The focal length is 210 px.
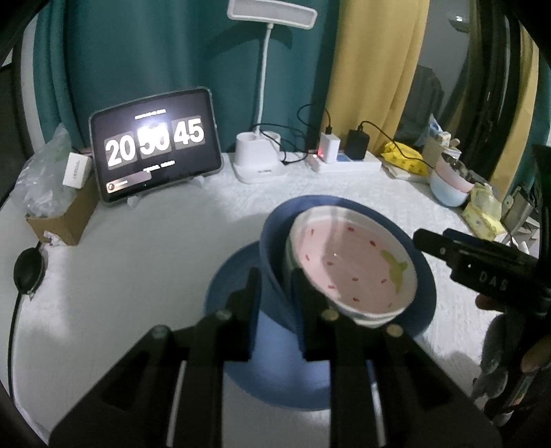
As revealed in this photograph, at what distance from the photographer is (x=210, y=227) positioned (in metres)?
0.300

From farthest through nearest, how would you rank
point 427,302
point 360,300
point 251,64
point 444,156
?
point 444,156
point 251,64
point 360,300
point 427,302

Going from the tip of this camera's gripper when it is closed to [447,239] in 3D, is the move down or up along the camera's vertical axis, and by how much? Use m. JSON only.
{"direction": "up", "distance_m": 0.022}

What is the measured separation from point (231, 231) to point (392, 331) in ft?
0.844

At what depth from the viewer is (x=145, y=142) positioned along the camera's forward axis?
0.306 m

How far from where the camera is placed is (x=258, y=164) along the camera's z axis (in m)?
0.411

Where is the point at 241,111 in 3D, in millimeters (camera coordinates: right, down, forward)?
(-65, -228, 390)

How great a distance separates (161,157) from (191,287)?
24.3 cm

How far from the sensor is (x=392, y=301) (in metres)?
0.151

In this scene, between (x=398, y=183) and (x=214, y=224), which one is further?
(x=398, y=183)

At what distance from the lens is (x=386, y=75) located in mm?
339

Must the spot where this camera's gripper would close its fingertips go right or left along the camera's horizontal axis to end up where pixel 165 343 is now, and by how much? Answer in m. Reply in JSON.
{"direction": "left", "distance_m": 0.039}

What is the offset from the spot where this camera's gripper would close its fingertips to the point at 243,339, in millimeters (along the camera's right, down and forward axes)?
(-11, 10, -59)

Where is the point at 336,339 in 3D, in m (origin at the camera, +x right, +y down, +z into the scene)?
(0.022, 0.041, 0.064)

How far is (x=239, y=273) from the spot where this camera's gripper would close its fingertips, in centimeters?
9.1

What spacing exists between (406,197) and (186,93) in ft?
1.676

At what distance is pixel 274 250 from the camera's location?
163 mm

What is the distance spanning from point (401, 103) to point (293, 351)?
0.568 meters

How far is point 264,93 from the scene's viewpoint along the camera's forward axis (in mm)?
367

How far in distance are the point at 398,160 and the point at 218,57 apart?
476 millimetres

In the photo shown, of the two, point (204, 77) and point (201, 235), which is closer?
point (201, 235)

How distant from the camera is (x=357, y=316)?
0.383 ft

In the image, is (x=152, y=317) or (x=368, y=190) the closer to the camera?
(x=152, y=317)

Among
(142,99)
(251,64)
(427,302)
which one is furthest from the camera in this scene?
(251,64)

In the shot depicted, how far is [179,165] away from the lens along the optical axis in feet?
1.146

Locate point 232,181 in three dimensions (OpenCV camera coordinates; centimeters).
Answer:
(-7.7, -7.7, 39.2)

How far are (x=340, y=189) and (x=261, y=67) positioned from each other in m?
0.285
